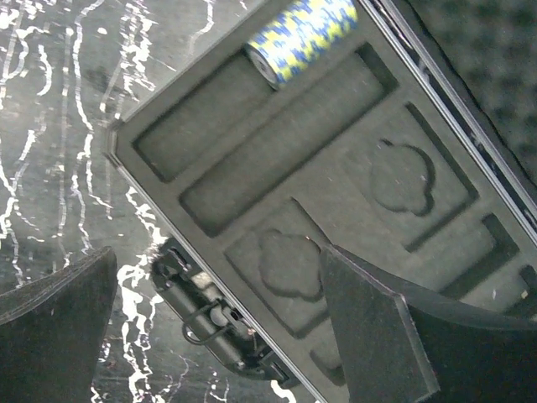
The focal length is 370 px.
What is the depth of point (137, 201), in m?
0.317
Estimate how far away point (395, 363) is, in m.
0.086
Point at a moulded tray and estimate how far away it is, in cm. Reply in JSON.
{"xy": [313, 164], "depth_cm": 25.9}
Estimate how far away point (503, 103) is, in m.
0.250
